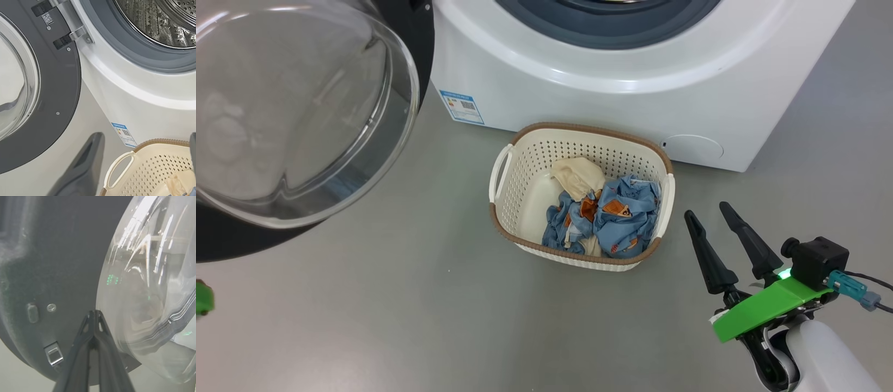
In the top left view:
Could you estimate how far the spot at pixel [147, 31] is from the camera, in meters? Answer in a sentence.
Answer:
The camera is separated from the spot at pixel [147, 31] by 0.585 m.
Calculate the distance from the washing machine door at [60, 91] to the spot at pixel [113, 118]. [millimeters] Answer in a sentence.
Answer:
The Euclidean distance from the washing machine door at [60, 91] to the spot at pixel [113, 118] measures 189 mm.
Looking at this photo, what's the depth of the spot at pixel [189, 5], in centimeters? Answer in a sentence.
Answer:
The camera is separated from the spot at pixel [189, 5] by 56.8 cm.
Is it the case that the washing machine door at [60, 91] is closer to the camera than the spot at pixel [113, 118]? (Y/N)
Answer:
Y
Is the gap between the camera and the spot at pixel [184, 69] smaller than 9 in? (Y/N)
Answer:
N
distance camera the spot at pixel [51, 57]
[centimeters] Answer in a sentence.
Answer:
The range from the camera to the spot at pixel [51, 57] is 45.6 cm.
